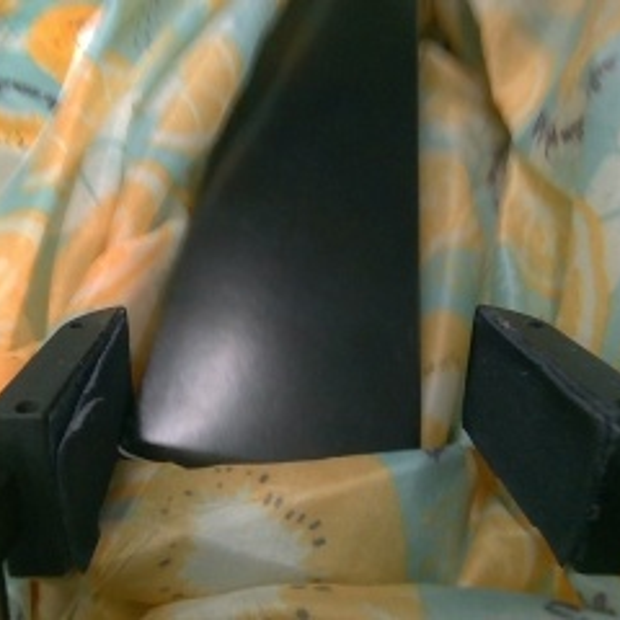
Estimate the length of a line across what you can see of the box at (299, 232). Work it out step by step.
Physical size ≈ 4.3 cm
Edge pixels: (189, 232), (417, 232)
Size in the image = 417 - 189 = 228 px
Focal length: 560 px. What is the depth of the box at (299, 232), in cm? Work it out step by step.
Distance from the camera = focal length × physical size / size in the image = 560 × 4.3 / 228 = 10.6 cm
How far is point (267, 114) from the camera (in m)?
0.128
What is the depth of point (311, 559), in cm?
8.5
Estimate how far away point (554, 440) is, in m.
0.075
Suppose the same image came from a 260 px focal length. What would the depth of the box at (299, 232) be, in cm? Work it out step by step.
Distance from the camera = focal length × physical size / size in the image = 260 × 4.3 / 228 = 4.9 cm
